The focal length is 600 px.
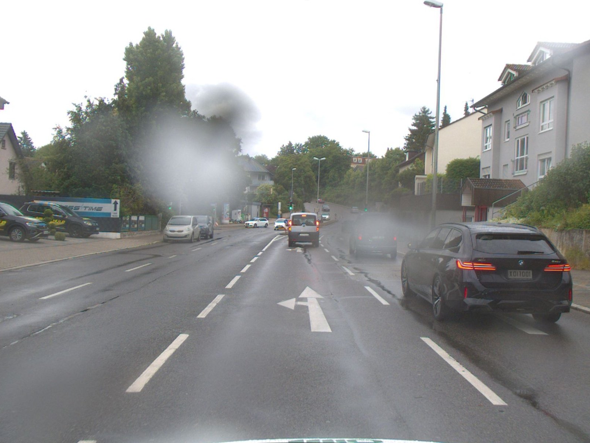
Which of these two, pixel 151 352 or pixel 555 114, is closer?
pixel 151 352

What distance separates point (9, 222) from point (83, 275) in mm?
11982

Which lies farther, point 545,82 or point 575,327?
point 545,82

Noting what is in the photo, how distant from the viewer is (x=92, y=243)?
96.4 feet

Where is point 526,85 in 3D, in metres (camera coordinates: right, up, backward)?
(14.27, 7.97, -36.46)

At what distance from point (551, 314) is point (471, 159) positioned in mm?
37817

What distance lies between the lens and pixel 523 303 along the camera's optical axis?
8128 millimetres

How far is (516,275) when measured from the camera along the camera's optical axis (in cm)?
814

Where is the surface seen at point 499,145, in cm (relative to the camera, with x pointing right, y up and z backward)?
(1402, 496, -4061)

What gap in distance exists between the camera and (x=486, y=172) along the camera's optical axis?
42.2m

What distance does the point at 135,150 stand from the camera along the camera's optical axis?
4049 cm

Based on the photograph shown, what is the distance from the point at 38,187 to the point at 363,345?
38.0m

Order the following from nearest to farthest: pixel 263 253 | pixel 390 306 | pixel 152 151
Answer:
1. pixel 390 306
2. pixel 263 253
3. pixel 152 151

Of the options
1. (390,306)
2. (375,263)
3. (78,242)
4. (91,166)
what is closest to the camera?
(390,306)

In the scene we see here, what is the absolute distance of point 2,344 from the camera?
7.19 m

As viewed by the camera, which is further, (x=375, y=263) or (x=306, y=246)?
(x=306, y=246)

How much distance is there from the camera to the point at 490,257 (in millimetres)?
8232

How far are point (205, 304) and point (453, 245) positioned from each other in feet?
15.2

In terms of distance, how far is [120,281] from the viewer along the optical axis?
14.3 m

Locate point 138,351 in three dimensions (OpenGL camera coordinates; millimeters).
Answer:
(-1808, -1430, -6919)

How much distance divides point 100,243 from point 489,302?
24751 mm

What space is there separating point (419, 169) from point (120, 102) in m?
37.4

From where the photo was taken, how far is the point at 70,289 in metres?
12.6
